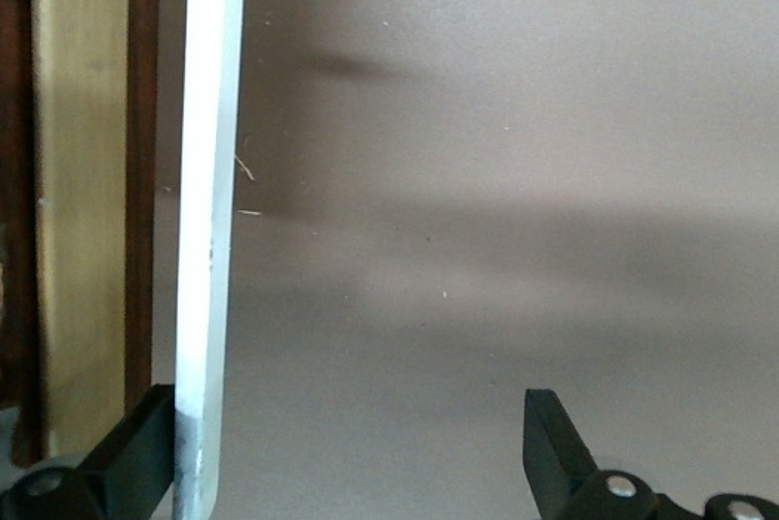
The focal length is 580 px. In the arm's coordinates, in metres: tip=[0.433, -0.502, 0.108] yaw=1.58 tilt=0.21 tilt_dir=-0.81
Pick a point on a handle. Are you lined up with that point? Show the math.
Handle: pixel (209, 208)
Spot straight below the gripper: (407, 261)
Gap right in the image ~ -0.023 m
Gap up in the image ~ 0.066 m
Image right, in the arm's axes = (cos(yaw), sin(yaw)) = (cos(1.58), sin(1.58)) = (-0.009, 1.000)
Image up, in the arm's axes = (-sin(yaw), cos(yaw)) = (-1.000, -0.009)
Move = gap right * image right + gap up * image up = -0.023 * (-0.009, 1.000) + 0.066 * (-1.000, -0.009) = (-0.066, -0.024) m
Target = tip + move = (0.433, -0.502) + (-0.066, -0.024) = (0.367, -0.526) m
Length of the move = sqrt((-0.066)**2 + (-0.024)**2) = 0.070 m
Lined up (within 0.02 m)? 0.070 >= 0.02, so no
